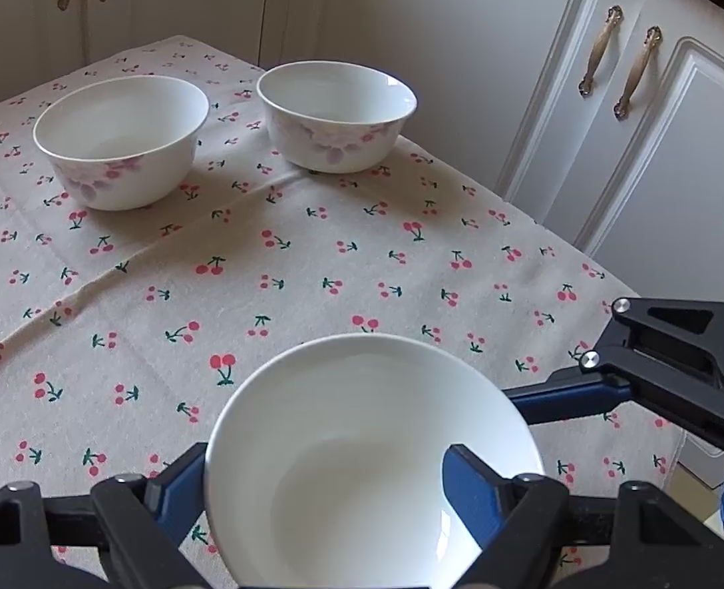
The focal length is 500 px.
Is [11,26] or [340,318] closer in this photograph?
[340,318]

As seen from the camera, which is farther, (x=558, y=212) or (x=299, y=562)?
(x=558, y=212)

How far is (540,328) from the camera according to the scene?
272 millimetres

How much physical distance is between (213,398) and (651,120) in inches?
24.56

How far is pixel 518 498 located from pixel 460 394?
69 millimetres

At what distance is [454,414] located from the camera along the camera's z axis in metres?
0.170

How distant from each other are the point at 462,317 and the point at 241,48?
0.818 meters

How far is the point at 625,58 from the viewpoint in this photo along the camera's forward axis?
525mm

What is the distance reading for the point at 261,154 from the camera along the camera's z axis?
33.3cm

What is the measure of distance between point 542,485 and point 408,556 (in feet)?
0.244

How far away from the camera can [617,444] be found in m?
0.227

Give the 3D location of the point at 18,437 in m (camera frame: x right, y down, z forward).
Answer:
(-0.148, 0.059, 0.170)

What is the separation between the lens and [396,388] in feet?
0.562

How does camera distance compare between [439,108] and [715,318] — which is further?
[439,108]

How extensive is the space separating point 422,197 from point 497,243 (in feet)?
0.196

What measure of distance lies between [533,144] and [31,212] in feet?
2.136

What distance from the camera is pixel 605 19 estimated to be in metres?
0.517

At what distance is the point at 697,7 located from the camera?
1.376 feet

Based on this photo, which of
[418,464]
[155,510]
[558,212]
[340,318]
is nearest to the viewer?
[155,510]

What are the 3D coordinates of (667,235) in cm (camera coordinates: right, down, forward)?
(42.9, -9.1, 60.1)

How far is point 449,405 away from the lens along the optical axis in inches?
6.70

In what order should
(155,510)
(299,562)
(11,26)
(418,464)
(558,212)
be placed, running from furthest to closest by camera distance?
(558,212) > (11,26) > (418,464) > (299,562) > (155,510)

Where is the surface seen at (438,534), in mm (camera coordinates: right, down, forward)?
(28, 82, 156)
